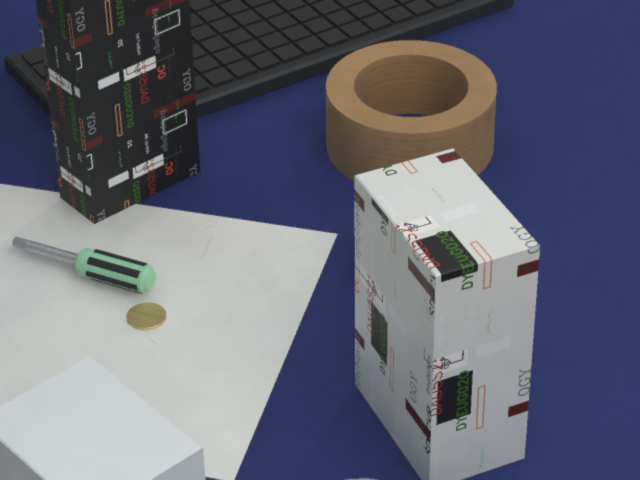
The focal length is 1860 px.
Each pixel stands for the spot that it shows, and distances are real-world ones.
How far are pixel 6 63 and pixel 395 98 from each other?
0.28 m

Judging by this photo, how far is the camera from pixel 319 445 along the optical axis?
1.03 m

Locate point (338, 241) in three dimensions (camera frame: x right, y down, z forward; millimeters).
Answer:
(12, 1, 1176)

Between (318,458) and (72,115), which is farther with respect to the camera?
(72,115)

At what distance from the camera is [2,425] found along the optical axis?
93.9cm

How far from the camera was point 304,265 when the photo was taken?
115.6 centimetres

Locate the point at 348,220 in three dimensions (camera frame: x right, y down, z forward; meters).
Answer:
(0.018, -0.013, 1.194)

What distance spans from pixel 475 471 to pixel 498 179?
10.88 inches

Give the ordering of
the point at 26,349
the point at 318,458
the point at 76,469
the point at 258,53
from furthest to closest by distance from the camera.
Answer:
the point at 258,53 > the point at 26,349 > the point at 318,458 > the point at 76,469

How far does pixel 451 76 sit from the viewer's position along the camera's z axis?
4.121 feet

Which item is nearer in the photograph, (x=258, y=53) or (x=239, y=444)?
(x=239, y=444)

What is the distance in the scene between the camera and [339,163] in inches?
48.54

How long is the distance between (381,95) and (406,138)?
94 mm

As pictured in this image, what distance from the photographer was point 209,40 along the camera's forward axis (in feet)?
4.39

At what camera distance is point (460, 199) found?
0.96m

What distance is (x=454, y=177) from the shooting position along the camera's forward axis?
0.97m

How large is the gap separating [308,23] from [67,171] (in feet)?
0.83
